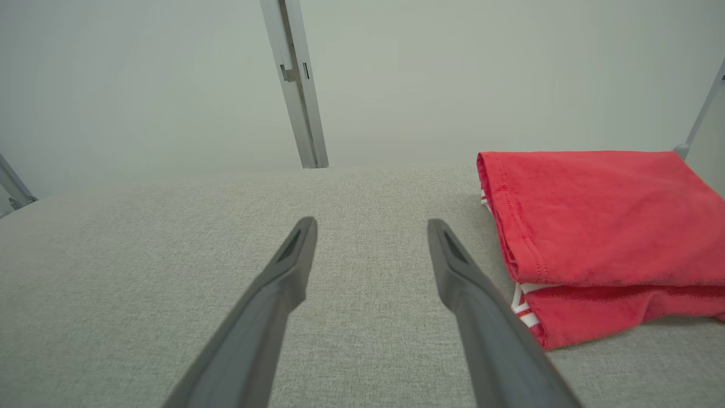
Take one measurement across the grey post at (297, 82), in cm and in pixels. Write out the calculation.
True size ≈ 8.3 cm
Endpoints: (281, 86), (314, 79)
Size in pixels = √((314 − 281)² + (86 − 79)²) = 34 px
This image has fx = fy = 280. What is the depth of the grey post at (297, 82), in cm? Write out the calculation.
Depth = focal length × true size / size in pixels = 280 × 8.3 / 34 = 68.4 cm
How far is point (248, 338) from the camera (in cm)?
6.5
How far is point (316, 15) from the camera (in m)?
0.59
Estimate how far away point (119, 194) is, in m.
0.46
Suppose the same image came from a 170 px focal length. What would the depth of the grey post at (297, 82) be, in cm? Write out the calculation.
Depth = focal length × true size / size in pixels = 170 × 8.3 / 34 = 41.5 cm
